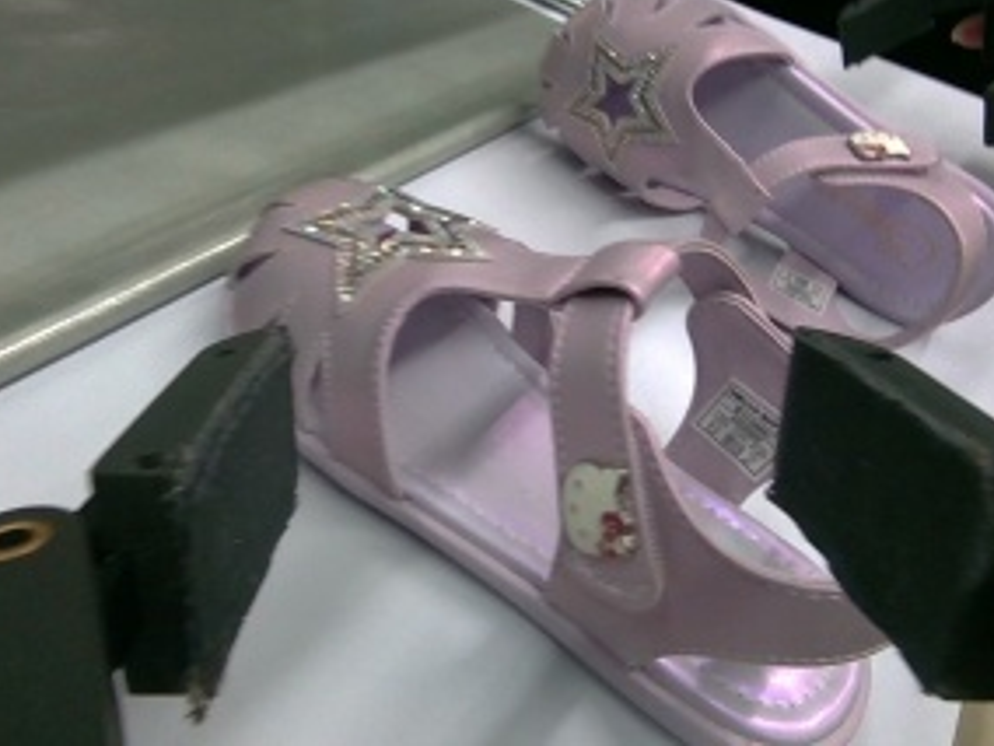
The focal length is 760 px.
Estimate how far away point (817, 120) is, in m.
0.246
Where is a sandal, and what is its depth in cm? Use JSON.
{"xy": [470, 422], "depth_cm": 18.2}
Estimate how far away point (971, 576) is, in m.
0.068
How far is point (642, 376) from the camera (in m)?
0.219
